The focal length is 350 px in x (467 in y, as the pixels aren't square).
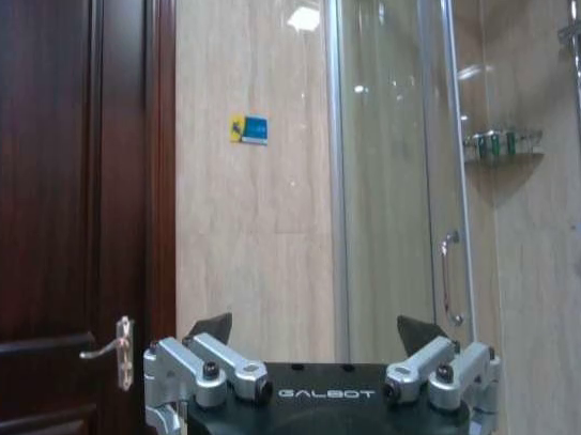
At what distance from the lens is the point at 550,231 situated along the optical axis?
1315mm

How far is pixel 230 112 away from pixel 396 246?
557mm

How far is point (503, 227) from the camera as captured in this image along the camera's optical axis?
1.479 metres

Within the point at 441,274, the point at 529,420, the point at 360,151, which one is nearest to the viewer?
the point at 441,274

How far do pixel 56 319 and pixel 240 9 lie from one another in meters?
0.825

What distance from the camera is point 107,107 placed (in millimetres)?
979

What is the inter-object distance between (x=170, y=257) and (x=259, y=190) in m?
0.293

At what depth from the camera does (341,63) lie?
118.3cm

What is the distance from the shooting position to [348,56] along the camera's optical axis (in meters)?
1.187

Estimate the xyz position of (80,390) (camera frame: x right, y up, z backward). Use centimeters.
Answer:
(-53.8, -33.5, -91.9)

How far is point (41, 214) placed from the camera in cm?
90.3

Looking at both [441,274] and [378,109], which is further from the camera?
[378,109]

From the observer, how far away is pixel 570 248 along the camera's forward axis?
1253 millimetres

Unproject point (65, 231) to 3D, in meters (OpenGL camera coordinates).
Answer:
(-0.583, -0.026, -0.924)

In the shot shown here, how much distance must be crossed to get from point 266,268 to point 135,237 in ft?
1.237

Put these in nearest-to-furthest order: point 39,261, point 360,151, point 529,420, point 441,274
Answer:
point 441,274 < point 39,261 < point 360,151 < point 529,420

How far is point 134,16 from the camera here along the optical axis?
1.021 meters

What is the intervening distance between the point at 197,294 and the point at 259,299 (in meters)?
0.179

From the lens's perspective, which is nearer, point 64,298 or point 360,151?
point 64,298

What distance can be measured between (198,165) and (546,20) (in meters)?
1.395

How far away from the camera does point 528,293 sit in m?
1.380

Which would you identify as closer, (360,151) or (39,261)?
(39,261)

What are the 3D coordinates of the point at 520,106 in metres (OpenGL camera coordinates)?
(0.968, 0.351, -1.421)
